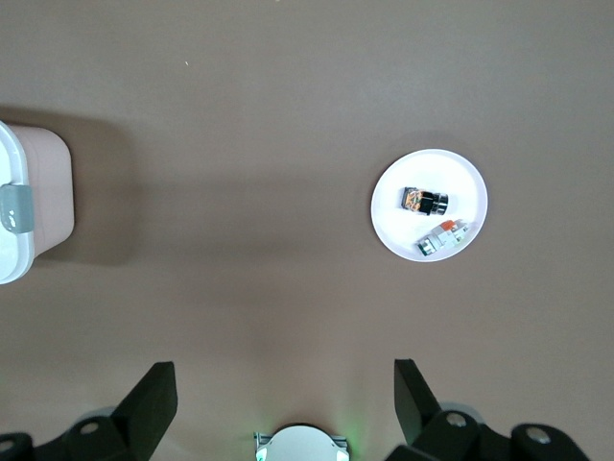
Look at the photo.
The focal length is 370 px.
What's the z-distance of the point at [578, 97] from the camera (mm)? Format: JSON Answer: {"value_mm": 554}
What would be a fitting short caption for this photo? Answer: Robot gripper above a plate
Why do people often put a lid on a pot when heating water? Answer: A lid traps heat and steam, so the water boils sooner.
From the camera, how far is the spot at [444, 237] (mm)? Format: JSON Answer: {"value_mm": 591}
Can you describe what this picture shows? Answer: A robot's black gripper fingers reach in over a plain greyish-brown surface that holds a white plate with two small objects on it and, at the left edge, a pale container with a grey clasp.
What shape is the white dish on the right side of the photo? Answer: Round
